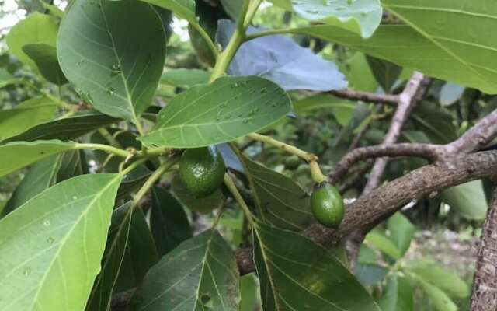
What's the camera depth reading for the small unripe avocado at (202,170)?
46.1 cm
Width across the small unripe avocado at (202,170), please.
3.0 cm
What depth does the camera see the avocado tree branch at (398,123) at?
75.3 cm
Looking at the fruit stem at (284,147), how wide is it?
0.4 cm
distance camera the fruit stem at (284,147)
50.6 cm
